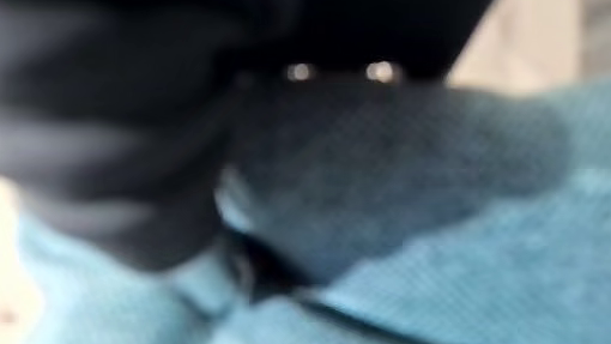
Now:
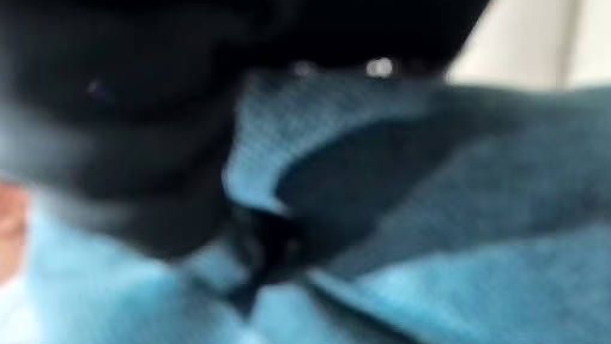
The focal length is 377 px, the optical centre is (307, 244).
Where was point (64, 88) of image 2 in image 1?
on the gripper
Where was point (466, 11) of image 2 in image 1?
on the gripper
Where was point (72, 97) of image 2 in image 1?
on the gripper
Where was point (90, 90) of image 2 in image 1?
on the gripper
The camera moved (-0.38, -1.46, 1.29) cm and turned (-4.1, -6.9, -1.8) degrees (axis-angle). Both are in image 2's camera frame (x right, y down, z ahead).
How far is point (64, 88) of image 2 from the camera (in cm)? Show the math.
Same point in image 1: it moves with the camera, so can't triangulate
Depth ≈ 4.5 cm
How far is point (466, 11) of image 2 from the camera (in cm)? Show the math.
Same point in image 1: it moves with the camera, so can't triangulate
Depth ≈ 6.8 cm
